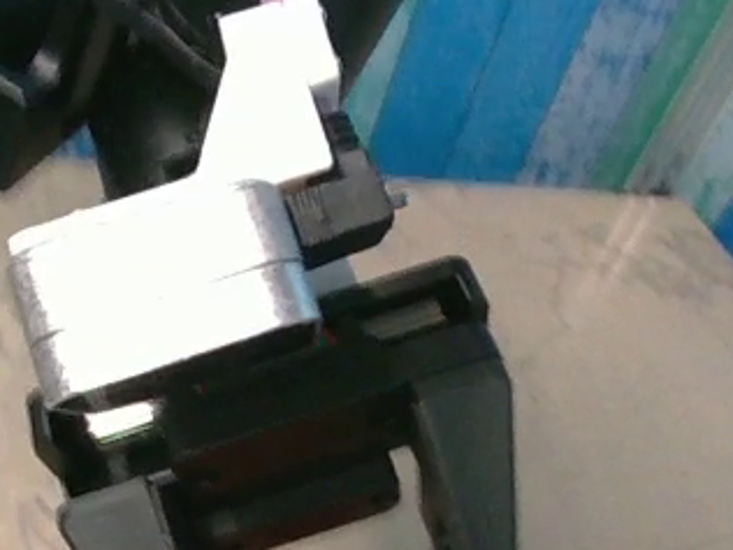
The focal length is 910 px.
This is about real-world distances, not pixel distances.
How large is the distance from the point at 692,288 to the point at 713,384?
0.118 m

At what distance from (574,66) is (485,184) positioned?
139mm

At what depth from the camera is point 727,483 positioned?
613mm

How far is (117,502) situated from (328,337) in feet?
0.179

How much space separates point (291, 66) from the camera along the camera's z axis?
0.145 meters

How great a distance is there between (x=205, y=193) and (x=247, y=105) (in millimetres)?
19

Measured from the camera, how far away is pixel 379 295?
0.643ft

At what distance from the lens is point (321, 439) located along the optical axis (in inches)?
7.54

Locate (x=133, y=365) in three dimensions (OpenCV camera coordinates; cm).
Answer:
(-3.2, 1.3, 12.5)

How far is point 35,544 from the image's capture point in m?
0.442

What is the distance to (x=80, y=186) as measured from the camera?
0.673m

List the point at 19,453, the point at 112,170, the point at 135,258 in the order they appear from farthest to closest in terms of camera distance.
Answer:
the point at 19,453 → the point at 112,170 → the point at 135,258

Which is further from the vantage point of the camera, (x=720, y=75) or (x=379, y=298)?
(x=720, y=75)

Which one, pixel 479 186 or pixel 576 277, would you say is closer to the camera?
pixel 576 277

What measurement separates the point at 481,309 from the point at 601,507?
1.350ft

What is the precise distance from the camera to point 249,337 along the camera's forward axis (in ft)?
0.416

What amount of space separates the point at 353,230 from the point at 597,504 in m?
0.473

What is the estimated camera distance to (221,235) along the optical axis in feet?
0.424

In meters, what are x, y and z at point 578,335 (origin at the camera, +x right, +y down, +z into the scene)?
(0.159, 0.046, 0.693)

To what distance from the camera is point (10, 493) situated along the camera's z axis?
0.460 metres

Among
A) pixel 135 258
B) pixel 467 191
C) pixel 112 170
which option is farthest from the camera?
pixel 467 191

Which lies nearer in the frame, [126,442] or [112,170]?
[126,442]

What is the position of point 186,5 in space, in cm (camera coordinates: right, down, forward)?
(-4.3, -6.3, 21.8)
